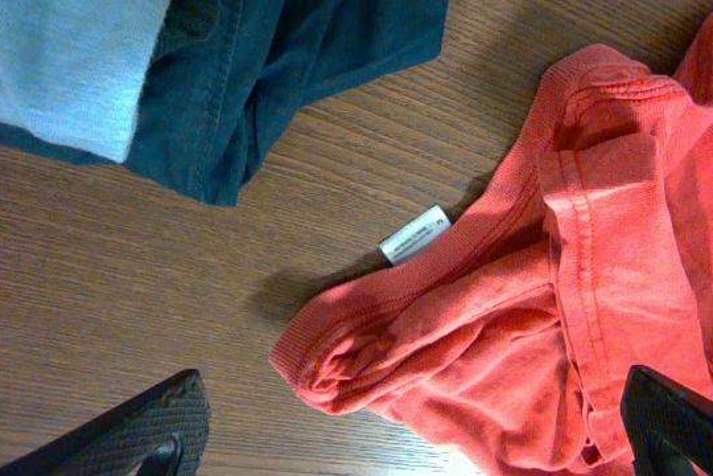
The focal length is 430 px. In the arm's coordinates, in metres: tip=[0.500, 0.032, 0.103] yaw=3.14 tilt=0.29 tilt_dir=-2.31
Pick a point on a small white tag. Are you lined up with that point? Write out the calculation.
Small white tag: pixel (404, 245)
Going straight down, the gripper lands at: (372, 255)
Error right in the picture ≈ 0.015 m
Error up in the picture ≈ 0.005 m
Picture right, in the arm's axes = (cos(yaw), sin(yaw)) = (cos(3.14), sin(3.14)) = (-1.000, 0.002)
Picture up, in the arm's axes = (-sin(yaw), cos(yaw)) = (-0.002, -1.000)
Move = error right · picture right + error up · picture up = 0.015 · (-1.000, 0.002) + 0.005 · (-0.002, -1.000) = (-0.015, -0.005) m
Goal = tip + move = (0.500, 0.032) + (-0.015, -0.005) = (0.485, 0.027) m
Length of the move = √((-0.015)² + (-0.005)²) = 0.016 m
Lined up (within 0.02 m)? 0.016 < 0.02, so yes
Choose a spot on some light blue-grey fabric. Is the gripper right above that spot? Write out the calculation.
Light blue-grey fabric: pixel (71, 44)
Going straight down, the gripper lands at: (372, 255)
Error right in the picture ≈ -0.074 m
Error up in the picture ≈ 0.075 m
Picture right, in the arm's axes = (cos(yaw), sin(yaw)) = (cos(3.14), sin(3.14)) = (-1.000, 0.002)
Picture up, in the arm's axes = (-sin(yaw), cos(yaw)) = (-0.002, -1.000)
Move = error right · picture right + error up · picture up = -0.074 · (-1.000, 0.002) + 0.075 · (-0.002, -1.000) = (0.074, -0.075) m
Goal = tip + move = (0.500, 0.032) + (0.074, -0.075) = (0.574, -0.043) m
Length of the move = √(0.074² + (-0.075)²) = 0.105 m
Lined up (within 0.02 m)? 0.105 ≥ 0.02, so no
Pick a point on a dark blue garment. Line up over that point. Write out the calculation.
Dark blue garment: pixel (254, 57)
Going straight down, the gripper lands at: (372, 255)
Error right in the picture ≈ -0.040 m
Error up in the picture ≈ 0.079 m
Picture right, in the arm's axes = (cos(yaw), sin(yaw)) = (cos(3.14), sin(3.14)) = (-1.000, 0.002)
Picture up, in the arm's axes = (-sin(yaw), cos(yaw)) = (-0.002, -1.000)
Move = error right · picture right + error up · picture up = -0.040 · (-1.000, 0.002) + 0.079 · (-0.002, -1.000) = (0.040, -0.079) m
Goal = tip + move = (0.500, 0.032) + (0.040, -0.079) = (0.540, -0.047) m
Length of the move = √(0.040² + (-0.079)²) = 0.089 m
Lined up before the move (within 0.02 m)? 0.089 ≥ 0.02, so no
